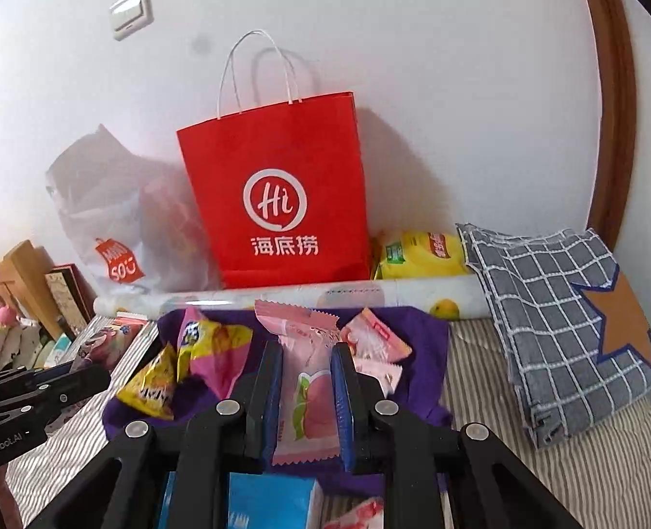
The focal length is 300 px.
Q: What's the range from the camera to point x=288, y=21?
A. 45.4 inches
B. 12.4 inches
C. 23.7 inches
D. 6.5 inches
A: B
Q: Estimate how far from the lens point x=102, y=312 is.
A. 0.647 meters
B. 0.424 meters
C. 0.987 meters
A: B
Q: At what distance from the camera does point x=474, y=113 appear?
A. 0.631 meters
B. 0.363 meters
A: B
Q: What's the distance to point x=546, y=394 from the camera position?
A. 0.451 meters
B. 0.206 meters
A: B
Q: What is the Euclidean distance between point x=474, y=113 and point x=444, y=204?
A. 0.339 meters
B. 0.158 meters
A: B
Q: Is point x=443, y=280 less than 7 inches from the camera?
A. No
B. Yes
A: A
